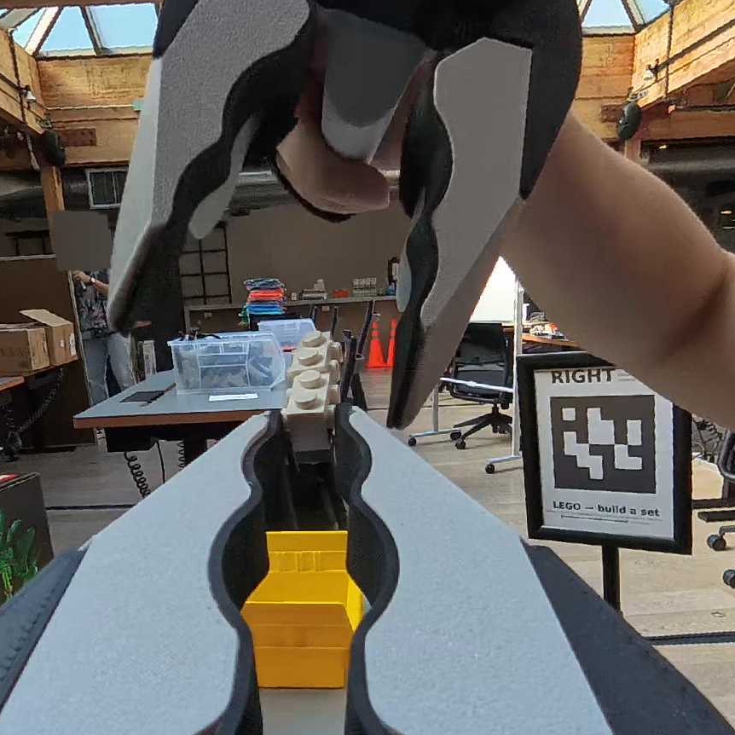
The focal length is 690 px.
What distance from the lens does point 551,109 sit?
191mm

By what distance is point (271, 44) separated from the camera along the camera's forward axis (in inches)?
7.07

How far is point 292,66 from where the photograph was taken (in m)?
0.188

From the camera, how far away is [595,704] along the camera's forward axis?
0.230ft

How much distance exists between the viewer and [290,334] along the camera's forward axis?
3.985 metres

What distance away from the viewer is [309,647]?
654 millimetres

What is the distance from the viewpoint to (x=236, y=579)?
95 mm

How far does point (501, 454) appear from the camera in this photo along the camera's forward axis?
15.507 feet

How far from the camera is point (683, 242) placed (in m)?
0.397
